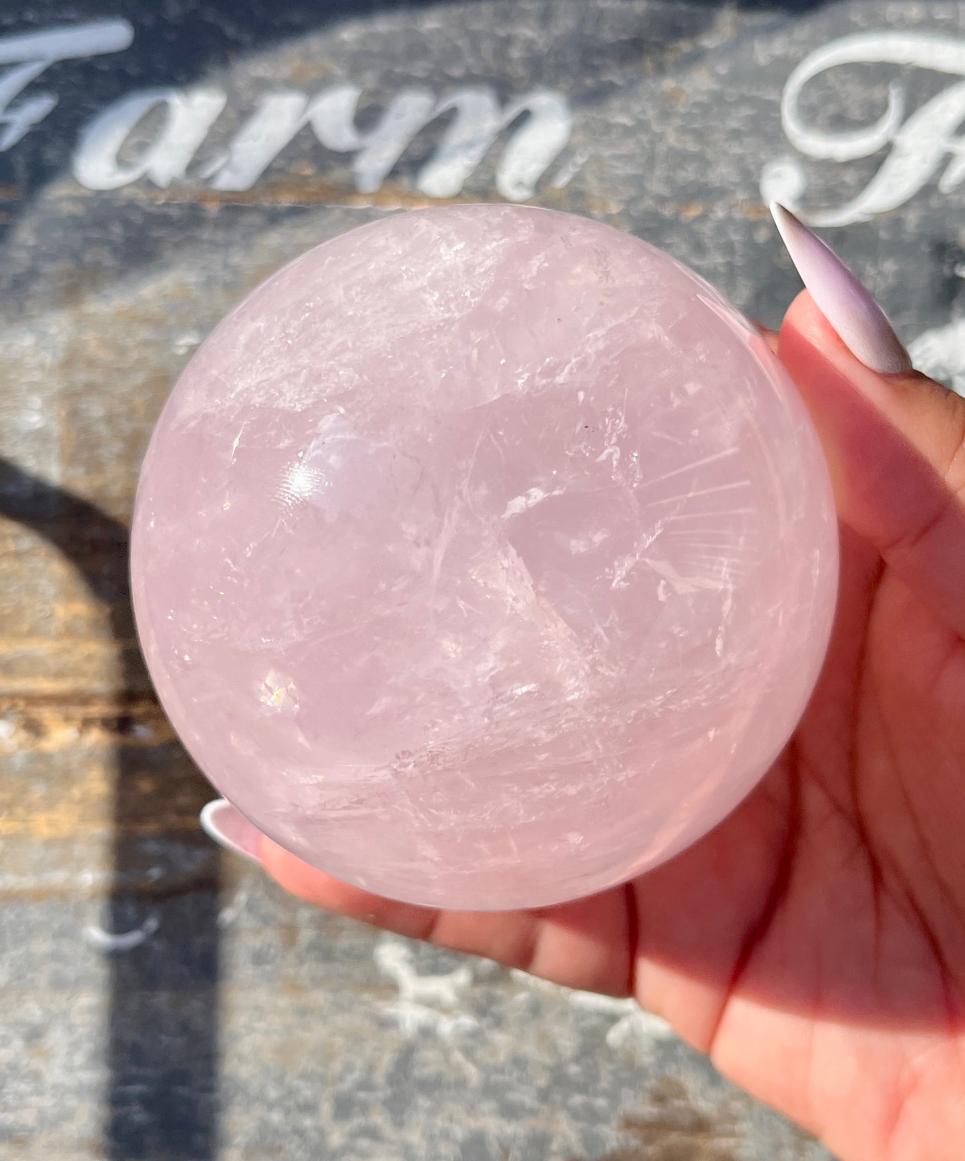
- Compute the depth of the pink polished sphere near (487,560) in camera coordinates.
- about 19.9 cm
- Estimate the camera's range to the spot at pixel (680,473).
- about 20.5 cm
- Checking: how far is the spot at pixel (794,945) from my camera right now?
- about 27.5 cm
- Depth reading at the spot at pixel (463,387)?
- about 20.4 cm
